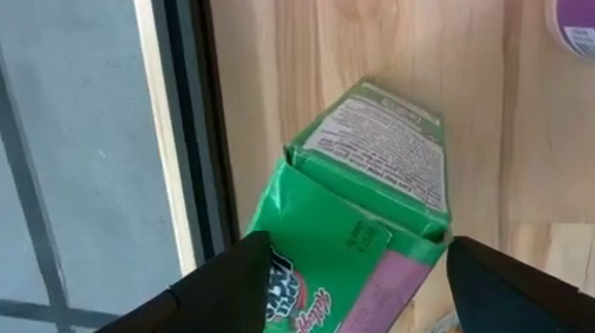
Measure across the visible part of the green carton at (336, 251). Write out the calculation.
Real size ≈ 4.1 cm
Edge pixels: (258, 211), (414, 291)
Size in the image = √((414 − 258)² + (291 − 211)²) = 175 px
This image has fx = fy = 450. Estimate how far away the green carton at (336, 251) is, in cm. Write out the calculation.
Depth = focal length × real size / size in the image = 450 × 4.1 / 175 = 10.5 cm
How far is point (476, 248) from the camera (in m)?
0.097
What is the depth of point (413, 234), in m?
0.099
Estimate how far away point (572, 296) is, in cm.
7.3
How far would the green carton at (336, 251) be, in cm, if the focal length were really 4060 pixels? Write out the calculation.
Depth = focal length × real size / size in the image = 4060 × 4.1 / 175 = 95.1 cm
